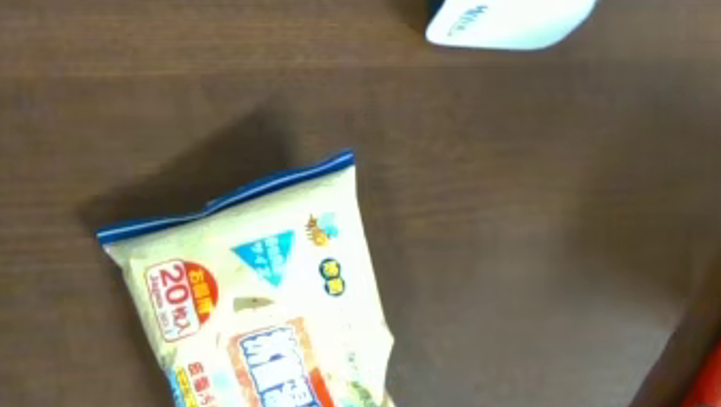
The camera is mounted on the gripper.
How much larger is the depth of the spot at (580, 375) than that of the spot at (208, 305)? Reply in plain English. It's 9 centimetres deeper.
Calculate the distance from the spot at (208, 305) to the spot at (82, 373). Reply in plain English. Roughly 8 centimetres.
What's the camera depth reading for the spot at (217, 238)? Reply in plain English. I'd estimate 36 centimetres.
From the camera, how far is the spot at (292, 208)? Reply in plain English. I'd estimate 36 centimetres.
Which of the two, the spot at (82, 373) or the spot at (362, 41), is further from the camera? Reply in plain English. The spot at (362, 41) is the more distant one.
